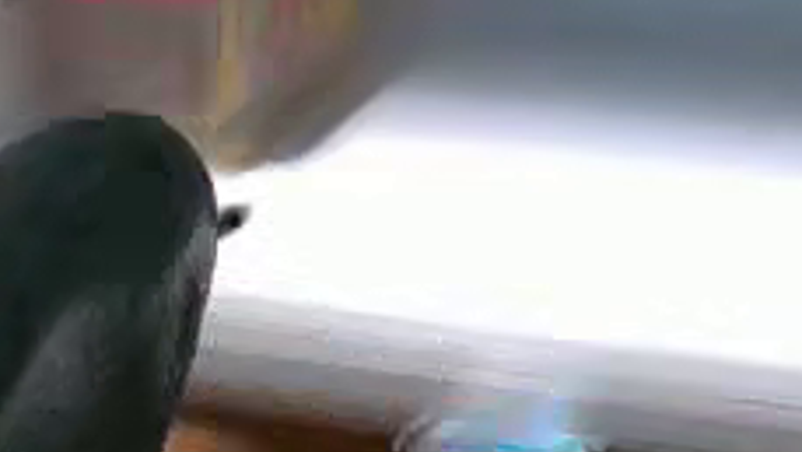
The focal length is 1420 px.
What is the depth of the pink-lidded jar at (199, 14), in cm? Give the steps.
Physical span ~ 9.1 cm
Edges: (50, 14), (355, 14)
Apparent span = 355 - 50 = 305 px
Distance from the camera = focal length * physical span / apparent span = 1420 * 9.1 / 305 = 42.4 cm
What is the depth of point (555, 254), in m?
0.379
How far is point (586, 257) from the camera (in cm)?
37.8
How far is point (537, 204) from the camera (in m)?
0.403
